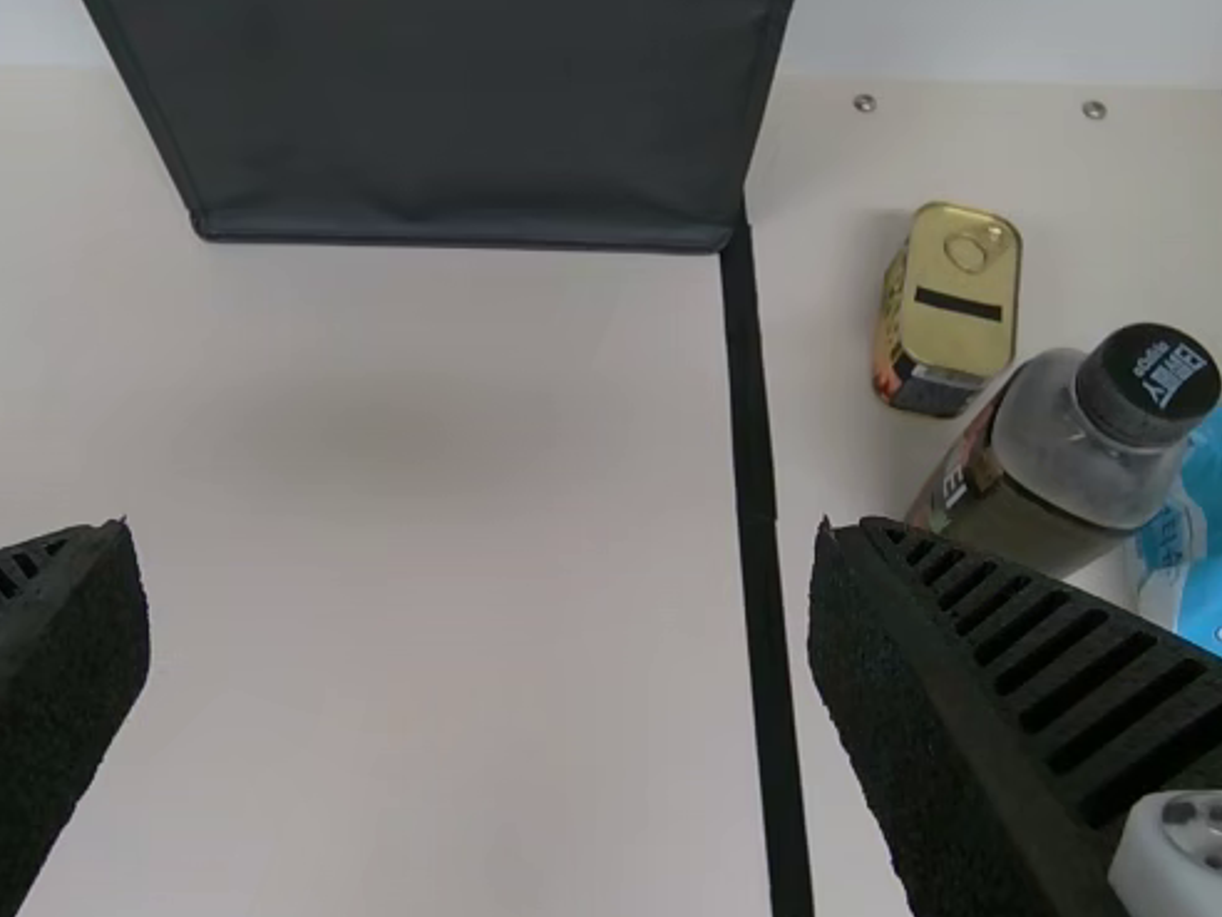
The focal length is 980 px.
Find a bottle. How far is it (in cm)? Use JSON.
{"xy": [1061, 468], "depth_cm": 34.2}
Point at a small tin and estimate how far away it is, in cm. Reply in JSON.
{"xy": [952, 287], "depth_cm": 47.4}
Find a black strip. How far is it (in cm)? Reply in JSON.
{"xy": [741, 324], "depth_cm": 51.8}
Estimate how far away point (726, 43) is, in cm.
41.9
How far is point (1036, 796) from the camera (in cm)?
7.1
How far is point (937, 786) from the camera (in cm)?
8.1
